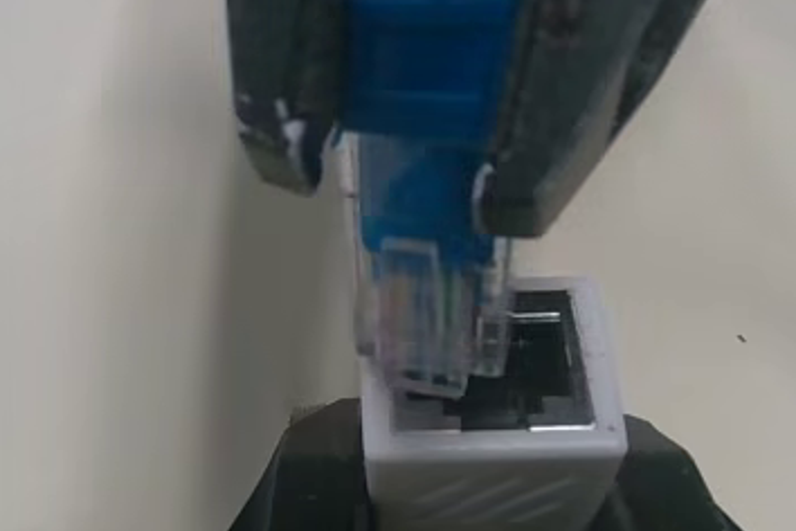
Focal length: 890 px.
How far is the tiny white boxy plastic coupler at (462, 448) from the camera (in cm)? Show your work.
Real span: about 2.1 cm
Edges: (366, 458), (625, 432)
Span in pixels = sqrt((625 - 366)^2 + (458 - 432)^2) = 260 px
Depth = focal length * real span / span in pixels = 890 * 2.1 / 260 = 7.2 cm
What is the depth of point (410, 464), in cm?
7.0
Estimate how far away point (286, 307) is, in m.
0.125
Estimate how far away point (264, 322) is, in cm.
12.3
